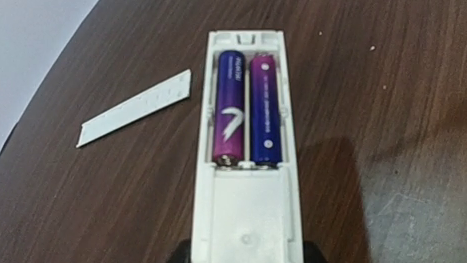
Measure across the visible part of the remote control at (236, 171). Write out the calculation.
True size ≈ 2.9 cm
Edges: (196, 171), (296, 171)
Size in the image = 296 - 196 = 100 px
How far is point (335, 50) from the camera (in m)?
0.209
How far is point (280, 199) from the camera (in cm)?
8.7
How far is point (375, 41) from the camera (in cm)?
19.6
